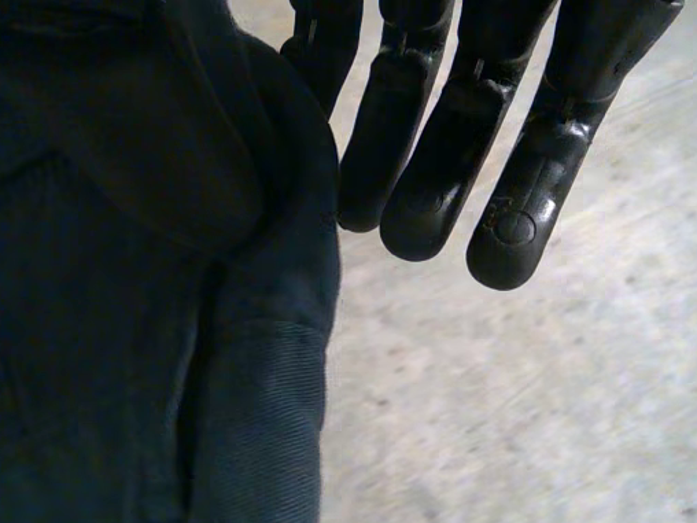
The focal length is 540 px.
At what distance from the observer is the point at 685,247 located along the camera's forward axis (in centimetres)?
70.2

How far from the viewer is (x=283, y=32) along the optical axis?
28.49 inches

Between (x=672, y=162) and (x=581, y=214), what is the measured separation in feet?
0.533

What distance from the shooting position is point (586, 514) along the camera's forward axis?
58.9 centimetres

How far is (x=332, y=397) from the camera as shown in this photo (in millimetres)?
589

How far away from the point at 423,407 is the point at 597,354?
225mm

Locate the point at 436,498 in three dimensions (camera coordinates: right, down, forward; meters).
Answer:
(0.094, 0.253, 0.571)

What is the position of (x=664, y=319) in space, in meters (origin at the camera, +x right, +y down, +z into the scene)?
(0.391, 0.071, 0.670)

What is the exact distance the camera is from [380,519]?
55.4 centimetres

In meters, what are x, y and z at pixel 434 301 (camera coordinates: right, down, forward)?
(0.101, 0.047, 0.639)

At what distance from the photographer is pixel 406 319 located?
0.628m

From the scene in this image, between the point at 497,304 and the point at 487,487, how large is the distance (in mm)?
207

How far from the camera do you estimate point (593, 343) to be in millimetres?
650

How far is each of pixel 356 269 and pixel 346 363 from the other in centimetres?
11.2

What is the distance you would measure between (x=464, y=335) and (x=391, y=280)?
106 mm

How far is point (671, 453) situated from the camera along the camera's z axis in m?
0.622

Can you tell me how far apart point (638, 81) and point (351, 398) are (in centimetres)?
59.5

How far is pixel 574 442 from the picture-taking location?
2.005 feet
